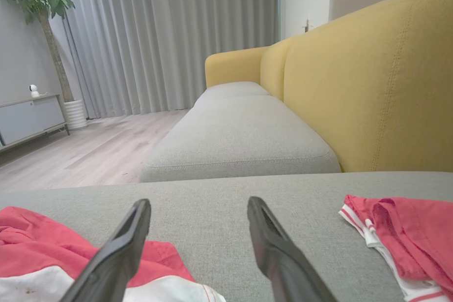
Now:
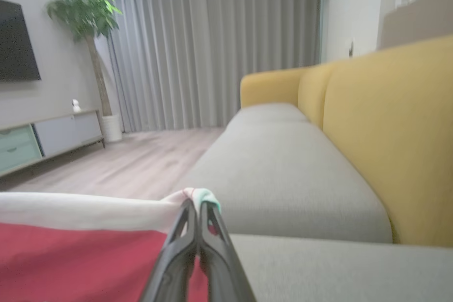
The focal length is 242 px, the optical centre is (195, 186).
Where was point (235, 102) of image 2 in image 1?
[201, 84]
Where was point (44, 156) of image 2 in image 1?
[4, 144]
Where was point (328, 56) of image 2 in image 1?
[286, 34]
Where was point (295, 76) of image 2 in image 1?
[256, 54]
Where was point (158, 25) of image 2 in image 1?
[116, 4]
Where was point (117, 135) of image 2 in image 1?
[81, 122]
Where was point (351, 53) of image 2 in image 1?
[306, 30]
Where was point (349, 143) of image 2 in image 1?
[306, 107]
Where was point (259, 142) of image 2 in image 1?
[226, 111]
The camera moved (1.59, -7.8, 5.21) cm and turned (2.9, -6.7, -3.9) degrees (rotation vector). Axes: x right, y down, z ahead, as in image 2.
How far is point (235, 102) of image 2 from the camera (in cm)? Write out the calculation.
Same point in image 1: (201, 84)
Lens distortion: small
Without the rotation = (201, 84) rotated by (-2.9, 6.7, 3.9) degrees = (236, 99)
Shift in y = 99 - 102 = -3 px, too small to triangulate
Estimated depth: about 356.1 cm
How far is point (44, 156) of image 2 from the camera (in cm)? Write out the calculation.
Same point in image 1: (4, 144)
Lens distortion: small
Without the rotation = (4, 144) rotated by (-2.9, 6.7, 3.9) degrees = (50, 148)
Shift in y = 148 - 156 = -8 px, too small to triangulate
Estimated depth: about 229.3 cm
